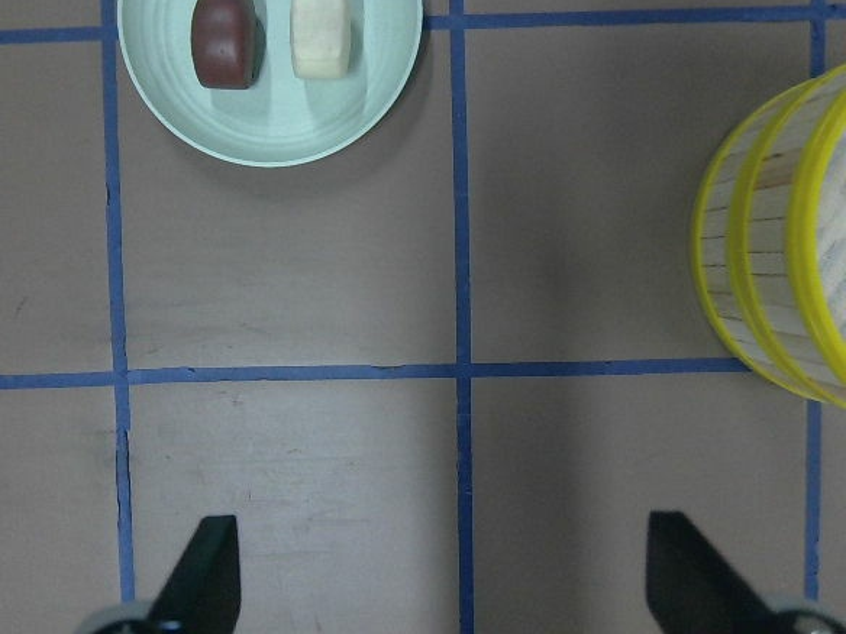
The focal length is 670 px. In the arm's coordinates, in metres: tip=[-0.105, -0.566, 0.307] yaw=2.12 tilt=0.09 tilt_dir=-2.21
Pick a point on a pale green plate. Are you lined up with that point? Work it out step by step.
Pale green plate: pixel (287, 120)
Where the gripper would land: (418, 359)
Gap right in the image: about -0.089 m
Gap up in the image: about 0.166 m
Image right, in the arm's axes = (cos(yaw), sin(yaw)) = (cos(2.12), sin(2.12)) = (-0.522, 0.853)
Image up, in the arm's axes = (-sin(yaw), cos(yaw)) = (-0.853, -0.522)
Move = gap right * image right + gap up * image up = -0.089 * (-0.522, 0.853) + 0.166 * (-0.853, -0.522) = (-0.095, -0.163) m
Goal = tip + move = (-0.105, -0.566) + (-0.095, -0.163) = (-0.200, -0.729) m
Distance to move = sqrt((-0.095)^2 + (-0.163)^2) = 0.189 m
Lined up (within 0.02 m)? 0.189 >= 0.02, so no
